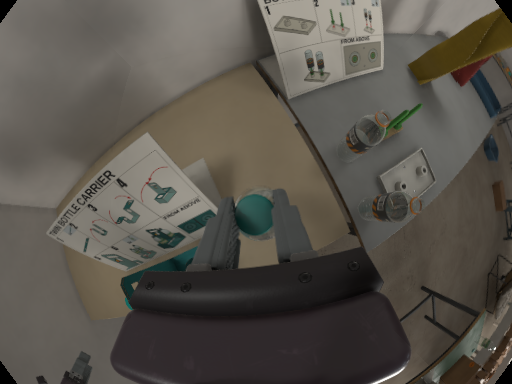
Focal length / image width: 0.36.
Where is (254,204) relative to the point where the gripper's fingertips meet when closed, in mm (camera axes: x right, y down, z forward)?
(-1, -4, -14)

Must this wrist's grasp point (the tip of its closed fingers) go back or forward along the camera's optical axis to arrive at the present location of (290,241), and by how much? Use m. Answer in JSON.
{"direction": "back", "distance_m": 0.066}

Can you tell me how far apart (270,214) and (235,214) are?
27 mm

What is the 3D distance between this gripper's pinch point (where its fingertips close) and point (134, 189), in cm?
24.5

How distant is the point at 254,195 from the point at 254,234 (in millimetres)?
30

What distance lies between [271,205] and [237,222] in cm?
2.9

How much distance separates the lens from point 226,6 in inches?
11.11

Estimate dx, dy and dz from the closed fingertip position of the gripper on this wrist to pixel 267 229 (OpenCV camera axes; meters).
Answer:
(0.009, 0.015, -0.017)

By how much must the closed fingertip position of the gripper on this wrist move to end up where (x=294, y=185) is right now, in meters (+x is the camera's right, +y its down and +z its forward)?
(0.096, -0.029, 0.300)

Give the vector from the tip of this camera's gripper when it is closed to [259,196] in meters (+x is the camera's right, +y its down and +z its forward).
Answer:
(0.003, -0.010, -0.014)

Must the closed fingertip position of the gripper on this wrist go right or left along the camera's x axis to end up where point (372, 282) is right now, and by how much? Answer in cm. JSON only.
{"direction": "right", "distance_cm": 3.8}

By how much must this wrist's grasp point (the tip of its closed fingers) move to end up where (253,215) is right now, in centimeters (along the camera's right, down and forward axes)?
(-0.1, 0.5, -1.5)

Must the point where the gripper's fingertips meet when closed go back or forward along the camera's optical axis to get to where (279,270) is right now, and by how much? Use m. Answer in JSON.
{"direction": "back", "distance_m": 0.092}

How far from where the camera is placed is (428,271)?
103.8cm

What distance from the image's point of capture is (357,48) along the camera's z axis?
0.384 meters

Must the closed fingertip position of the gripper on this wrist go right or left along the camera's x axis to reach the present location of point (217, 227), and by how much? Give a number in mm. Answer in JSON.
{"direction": "left", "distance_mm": 23}

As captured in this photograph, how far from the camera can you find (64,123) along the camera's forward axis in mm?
306

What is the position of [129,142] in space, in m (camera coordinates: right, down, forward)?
(-0.441, -0.172, 0.523)

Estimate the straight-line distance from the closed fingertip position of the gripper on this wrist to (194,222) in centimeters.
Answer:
28.9

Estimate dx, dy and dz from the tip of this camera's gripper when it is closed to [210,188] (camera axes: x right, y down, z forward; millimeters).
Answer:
(-118, -22, 317)
